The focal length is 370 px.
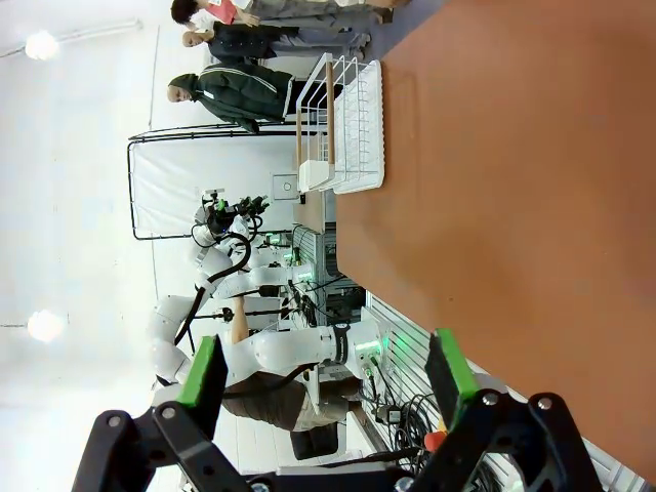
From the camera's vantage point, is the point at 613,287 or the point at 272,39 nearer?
the point at 613,287

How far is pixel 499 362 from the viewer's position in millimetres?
476

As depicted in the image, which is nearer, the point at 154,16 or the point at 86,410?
the point at 86,410

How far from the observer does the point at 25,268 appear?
170.86 inches

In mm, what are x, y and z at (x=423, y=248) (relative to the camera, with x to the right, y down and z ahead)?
(181, -8, 692)

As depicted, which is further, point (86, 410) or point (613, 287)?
point (86, 410)

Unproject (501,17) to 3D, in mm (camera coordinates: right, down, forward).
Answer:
(240, -326, 402)

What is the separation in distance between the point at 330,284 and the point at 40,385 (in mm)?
4987

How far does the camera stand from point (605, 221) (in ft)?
0.994

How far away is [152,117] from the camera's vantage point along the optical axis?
187.28 inches

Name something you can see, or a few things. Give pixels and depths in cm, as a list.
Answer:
- table [513,205]: 44.7 cm

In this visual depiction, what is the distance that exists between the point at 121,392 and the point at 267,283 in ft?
12.875

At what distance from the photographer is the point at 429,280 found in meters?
0.675

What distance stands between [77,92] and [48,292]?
10.061ft

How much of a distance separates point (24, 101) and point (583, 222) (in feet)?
21.580

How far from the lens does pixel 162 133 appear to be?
10.523 ft

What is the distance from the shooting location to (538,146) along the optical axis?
0.387 meters

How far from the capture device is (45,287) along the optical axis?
4.501 meters
